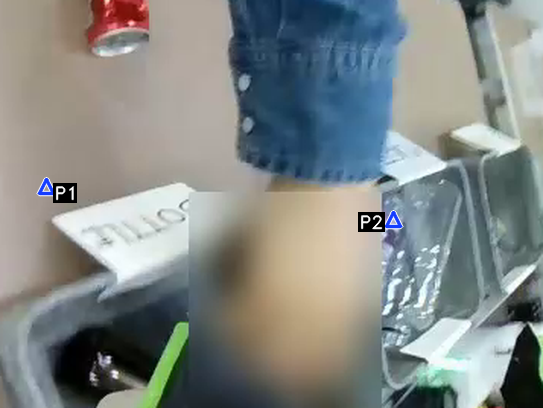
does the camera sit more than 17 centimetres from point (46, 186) Yes
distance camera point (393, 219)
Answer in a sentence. The range from the camera to point (393, 219) is 66.1 centimetres.
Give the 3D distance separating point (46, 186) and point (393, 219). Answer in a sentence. The straight-line distance between point (46, 186) and point (393, 219) is 41.2 centimetres.
